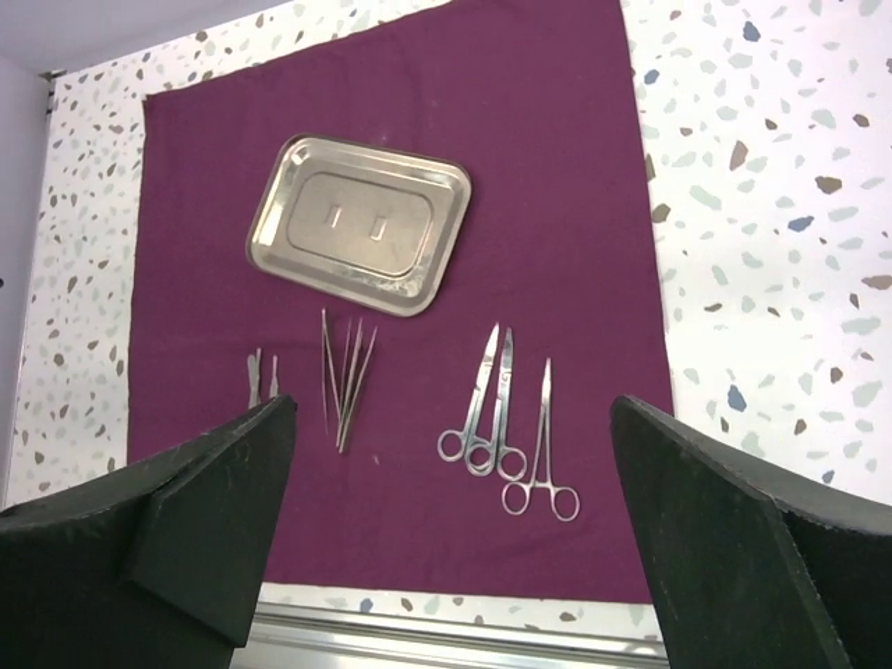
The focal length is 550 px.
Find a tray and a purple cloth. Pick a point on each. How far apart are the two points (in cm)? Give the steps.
Tray: pixel (357, 222), depth ~ 58.7 cm
Purple cloth: pixel (512, 89), depth ~ 55.2 cm
Offset in the image plane ~ 20.6 cm
Depth offset = 58.7 - 55.2 = 3.5 cm
Total distance = sqrt(offset in the image plane**2 + depth offset**2) = sqrt(20.6**2 + 3.5**2) = 20.9 cm
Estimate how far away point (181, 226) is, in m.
0.674
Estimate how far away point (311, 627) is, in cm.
53.5
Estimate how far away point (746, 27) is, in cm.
48.7
